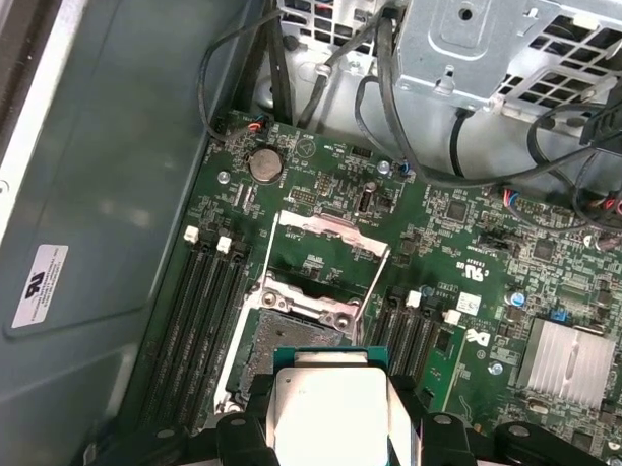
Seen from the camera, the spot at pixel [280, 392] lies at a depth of 15.3 centimetres.
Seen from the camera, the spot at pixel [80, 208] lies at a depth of 15.0 centimetres.
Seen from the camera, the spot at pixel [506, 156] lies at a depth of 26.8 centimetres.
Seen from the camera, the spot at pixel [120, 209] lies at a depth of 18.1 centimetres.
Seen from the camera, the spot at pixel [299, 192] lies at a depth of 25.4 centimetres.
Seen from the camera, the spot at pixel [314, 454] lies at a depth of 15.2 centimetres.
